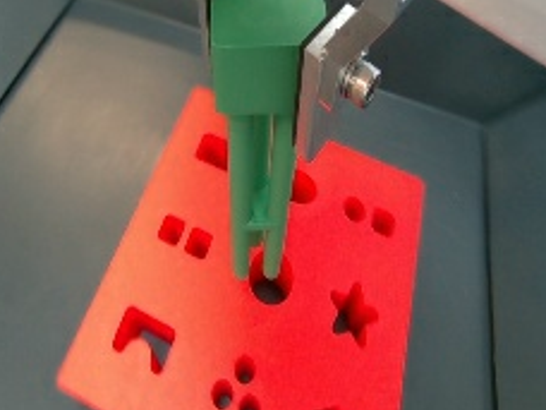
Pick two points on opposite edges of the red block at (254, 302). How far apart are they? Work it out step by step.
Actual span: about 22.9 cm
Endpoints: (120, 246), (403, 364)
Span in the image = sqrt((403 - 120)^2 + (364 - 246)^2) = 307 px
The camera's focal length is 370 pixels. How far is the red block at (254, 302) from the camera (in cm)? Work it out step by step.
Depth = focal length * actual span / span in the image = 370 * 22.9 / 307 = 27.6 cm
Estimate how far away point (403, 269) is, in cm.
30.5
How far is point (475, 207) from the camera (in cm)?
39.3
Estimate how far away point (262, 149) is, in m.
0.197
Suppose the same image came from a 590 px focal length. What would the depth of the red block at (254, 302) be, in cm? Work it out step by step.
Depth = focal length * actual span / span in the image = 590 * 22.9 / 307 = 44.0 cm
